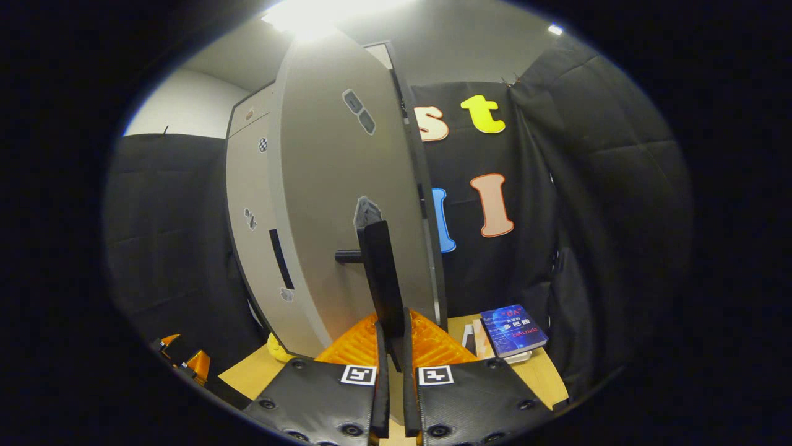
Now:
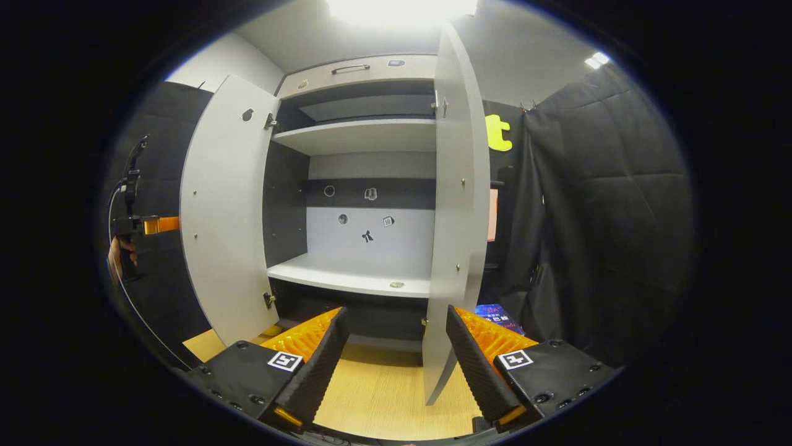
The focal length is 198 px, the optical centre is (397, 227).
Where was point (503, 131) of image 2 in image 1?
[492, 111]
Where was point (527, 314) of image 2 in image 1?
[553, 306]
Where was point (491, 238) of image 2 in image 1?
[505, 228]
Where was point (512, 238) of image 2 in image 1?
[525, 225]
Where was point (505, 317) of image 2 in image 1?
[525, 319]
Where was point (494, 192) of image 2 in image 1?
[495, 178]
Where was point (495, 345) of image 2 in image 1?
on the gripper
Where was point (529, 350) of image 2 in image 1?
on the gripper
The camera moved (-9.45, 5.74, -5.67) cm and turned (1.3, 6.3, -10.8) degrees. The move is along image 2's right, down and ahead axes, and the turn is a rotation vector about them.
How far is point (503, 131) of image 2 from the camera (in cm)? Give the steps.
Same point in image 1: (492, 111)
Lens distortion: too large to triangulate
Depth by eye ≈ 89.3 cm
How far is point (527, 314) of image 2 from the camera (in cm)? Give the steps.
Same point in image 1: (553, 306)
Lens distortion: too large to triangulate
Depth by eye ≈ 80.9 cm
